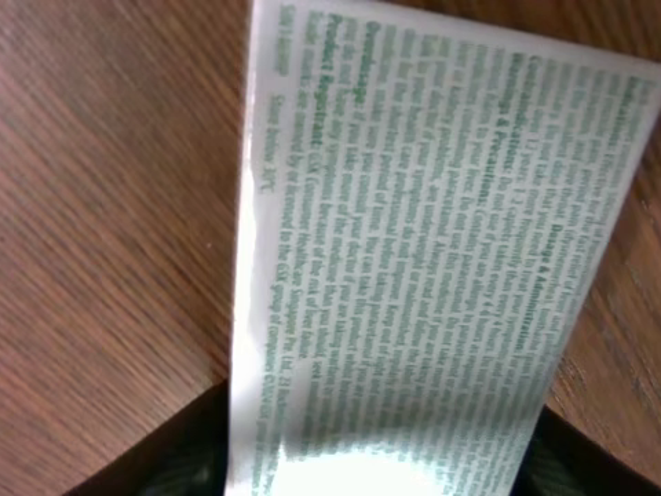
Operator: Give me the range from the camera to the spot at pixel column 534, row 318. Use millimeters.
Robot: 67 millimeters
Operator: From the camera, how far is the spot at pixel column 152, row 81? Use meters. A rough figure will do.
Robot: 0.08 meters
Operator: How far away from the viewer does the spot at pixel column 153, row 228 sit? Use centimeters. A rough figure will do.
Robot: 9 centimeters
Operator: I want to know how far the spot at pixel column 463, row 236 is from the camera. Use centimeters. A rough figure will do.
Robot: 6 centimeters
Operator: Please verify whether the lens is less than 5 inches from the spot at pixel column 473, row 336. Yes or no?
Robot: yes
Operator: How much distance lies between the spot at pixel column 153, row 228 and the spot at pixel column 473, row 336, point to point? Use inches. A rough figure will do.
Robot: 2 inches
